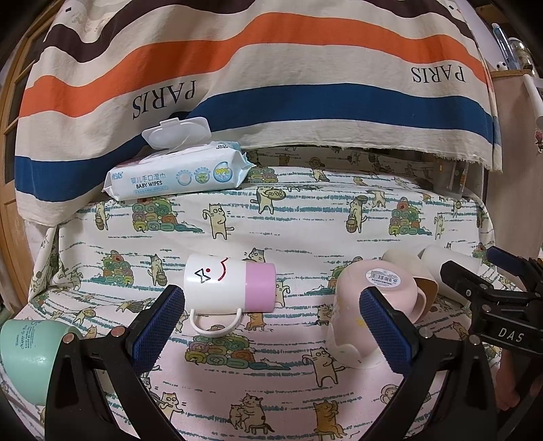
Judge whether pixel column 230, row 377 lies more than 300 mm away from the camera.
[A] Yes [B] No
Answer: B
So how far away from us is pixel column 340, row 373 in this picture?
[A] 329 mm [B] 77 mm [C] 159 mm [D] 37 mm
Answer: C
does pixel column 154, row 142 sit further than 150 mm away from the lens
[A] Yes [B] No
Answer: A
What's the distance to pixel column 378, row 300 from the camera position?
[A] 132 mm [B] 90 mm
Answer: B
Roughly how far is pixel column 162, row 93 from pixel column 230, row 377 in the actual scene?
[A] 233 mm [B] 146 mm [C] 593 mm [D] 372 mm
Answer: D
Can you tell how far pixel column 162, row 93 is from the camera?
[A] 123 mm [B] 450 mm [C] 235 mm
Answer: C
